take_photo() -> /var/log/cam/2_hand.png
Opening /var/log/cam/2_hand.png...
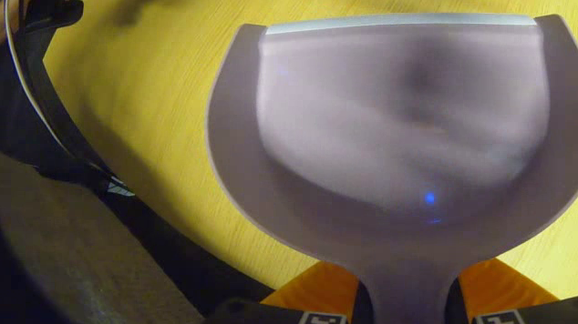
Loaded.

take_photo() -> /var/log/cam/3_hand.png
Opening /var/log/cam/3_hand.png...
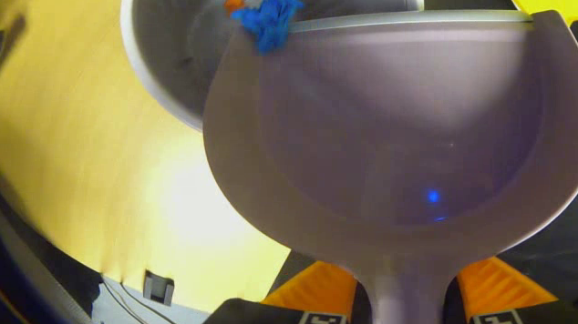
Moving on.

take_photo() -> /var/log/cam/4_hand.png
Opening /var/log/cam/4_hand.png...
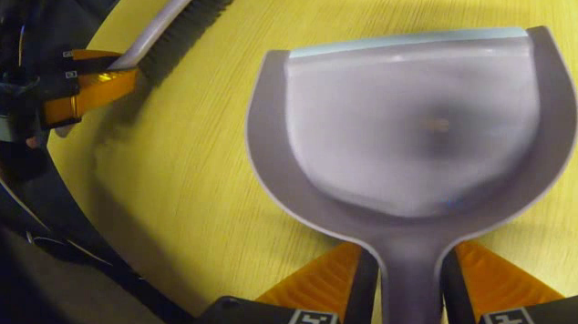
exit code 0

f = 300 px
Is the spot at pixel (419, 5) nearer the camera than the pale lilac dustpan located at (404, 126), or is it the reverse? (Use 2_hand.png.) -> the pale lilac dustpan located at (404, 126)
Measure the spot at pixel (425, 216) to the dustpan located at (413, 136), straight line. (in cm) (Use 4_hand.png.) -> roughly 5.2 centimetres
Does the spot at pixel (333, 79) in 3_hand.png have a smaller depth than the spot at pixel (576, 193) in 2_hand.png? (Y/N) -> N
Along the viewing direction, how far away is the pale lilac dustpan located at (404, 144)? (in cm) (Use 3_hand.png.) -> roughly 16.2 centimetres
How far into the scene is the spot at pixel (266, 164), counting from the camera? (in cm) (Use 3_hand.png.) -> roughly 17.6 centimetres
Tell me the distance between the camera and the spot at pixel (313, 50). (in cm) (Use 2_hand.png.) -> roughly 17.7 centimetres
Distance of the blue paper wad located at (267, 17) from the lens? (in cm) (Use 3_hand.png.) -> roughly 17.2 centimetres
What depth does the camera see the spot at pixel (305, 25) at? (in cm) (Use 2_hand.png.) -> roughly 17.4 centimetres
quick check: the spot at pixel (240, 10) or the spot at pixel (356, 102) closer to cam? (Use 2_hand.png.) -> the spot at pixel (356, 102)
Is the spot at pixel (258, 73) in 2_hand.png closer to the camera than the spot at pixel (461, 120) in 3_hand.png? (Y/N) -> N
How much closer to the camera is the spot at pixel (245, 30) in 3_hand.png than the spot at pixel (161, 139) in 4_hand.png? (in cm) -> 10.1 centimetres
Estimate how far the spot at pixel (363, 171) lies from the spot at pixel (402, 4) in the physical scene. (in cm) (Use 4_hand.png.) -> roughly 14.9 centimetres
